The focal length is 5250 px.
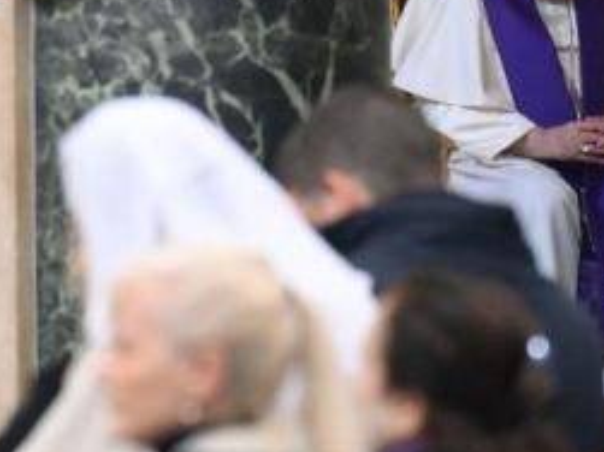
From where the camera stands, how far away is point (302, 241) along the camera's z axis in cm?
856

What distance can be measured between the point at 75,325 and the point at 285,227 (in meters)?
3.90

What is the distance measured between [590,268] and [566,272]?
0.37 metres

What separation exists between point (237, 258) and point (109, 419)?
49 centimetres

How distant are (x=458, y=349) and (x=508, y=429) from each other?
0.47 ft

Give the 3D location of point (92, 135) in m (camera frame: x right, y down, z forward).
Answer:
(-0.33, -0.14, 8.34)

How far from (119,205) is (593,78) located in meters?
7.81

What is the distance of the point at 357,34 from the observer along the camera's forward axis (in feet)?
39.2

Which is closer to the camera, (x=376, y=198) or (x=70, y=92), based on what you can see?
(x=376, y=198)

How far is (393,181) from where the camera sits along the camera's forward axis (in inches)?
369

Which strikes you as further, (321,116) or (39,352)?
(39,352)

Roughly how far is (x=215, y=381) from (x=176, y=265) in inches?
7.8

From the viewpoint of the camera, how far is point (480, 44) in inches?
627

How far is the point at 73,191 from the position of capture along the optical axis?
8.42 m

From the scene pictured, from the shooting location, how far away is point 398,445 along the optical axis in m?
7.03

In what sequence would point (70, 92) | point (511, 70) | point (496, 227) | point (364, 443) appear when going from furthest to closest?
point (511, 70), point (70, 92), point (496, 227), point (364, 443)

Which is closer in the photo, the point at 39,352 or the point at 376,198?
the point at 376,198

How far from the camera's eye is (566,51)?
53.0ft

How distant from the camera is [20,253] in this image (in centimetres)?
1249

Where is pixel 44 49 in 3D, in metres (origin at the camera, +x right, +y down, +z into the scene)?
(-0.59, -0.41, 12.08)

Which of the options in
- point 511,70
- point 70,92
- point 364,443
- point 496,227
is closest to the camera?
point 364,443

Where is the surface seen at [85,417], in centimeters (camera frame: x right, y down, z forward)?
(-30, 26, 722)

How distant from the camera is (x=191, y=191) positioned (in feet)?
27.7
